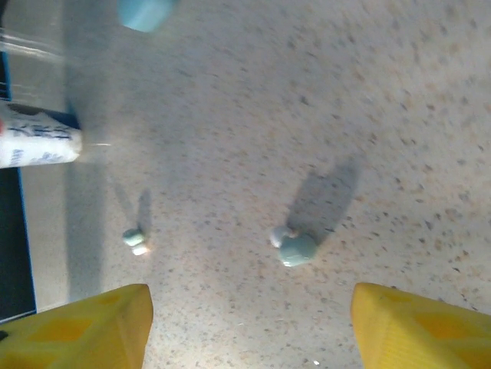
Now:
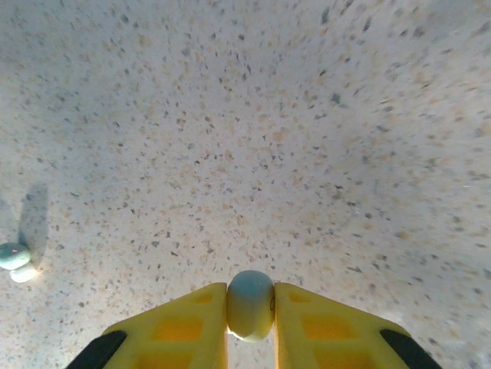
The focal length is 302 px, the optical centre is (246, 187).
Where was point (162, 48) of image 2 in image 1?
[202, 86]
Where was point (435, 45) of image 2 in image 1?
[363, 46]
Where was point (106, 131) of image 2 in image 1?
[177, 148]
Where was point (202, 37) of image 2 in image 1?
[223, 74]
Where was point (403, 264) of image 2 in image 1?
[363, 222]
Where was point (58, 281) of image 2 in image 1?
[158, 255]
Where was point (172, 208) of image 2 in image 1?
[215, 196]
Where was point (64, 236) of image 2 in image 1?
[160, 222]
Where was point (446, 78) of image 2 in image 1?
[375, 69]
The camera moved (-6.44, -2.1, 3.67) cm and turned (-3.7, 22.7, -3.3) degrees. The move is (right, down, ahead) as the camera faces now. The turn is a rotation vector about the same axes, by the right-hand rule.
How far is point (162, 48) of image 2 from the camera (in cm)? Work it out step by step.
Match in image 1: (202, 86)
Lens distortion: small
Corrected for the turn = (202, 86) rotated by (3.7, -22.7, 3.3) degrees = (70, 40)
Shift in x = 70 − 162 = -92 px
Pixels from centre = 70 − 246 = -176 px
Depth = (focal length × move right − pixels from centre × move ahead) / shift = (302 × (-6.44) − (-176) × 3.67) / (-92) = (-1944.88 − (-645.92)) / (-92) = -1298.96 / (-92) = 14.1 cm
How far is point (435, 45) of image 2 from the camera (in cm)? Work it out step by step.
Match in image 1: (363, 46)
Lens distortion: small
Corrected for the turn = (363, 46) rotated by (3.7, -22.7, 3.3) degrees = (248, 36)
Shift in x = 248 − 435 = -187 px
Pixels from centre = 248 − 246 = 2 px
Depth = (focal length × move right − pixels from centre × move ahead) / shift = (302 × (-6.44) − 2 × 3.67) / (-187) = (-1944.88 − 7.34) / (-187) = -1952.22 / (-187) = 10.4 cm
